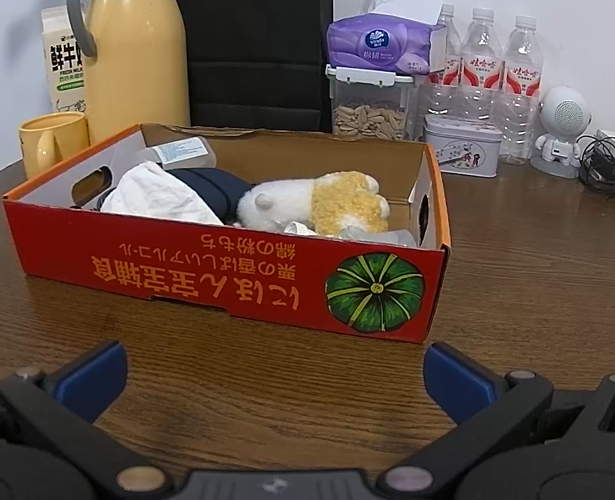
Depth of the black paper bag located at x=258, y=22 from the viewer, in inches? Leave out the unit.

22.2

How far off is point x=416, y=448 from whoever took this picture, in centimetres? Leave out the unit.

21.5

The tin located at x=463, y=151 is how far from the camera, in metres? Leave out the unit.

0.567

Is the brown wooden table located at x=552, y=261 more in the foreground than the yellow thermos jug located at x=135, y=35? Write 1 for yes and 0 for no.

1

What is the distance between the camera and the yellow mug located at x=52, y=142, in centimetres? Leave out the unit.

47.1

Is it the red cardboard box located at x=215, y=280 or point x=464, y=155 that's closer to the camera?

red cardboard box located at x=215, y=280

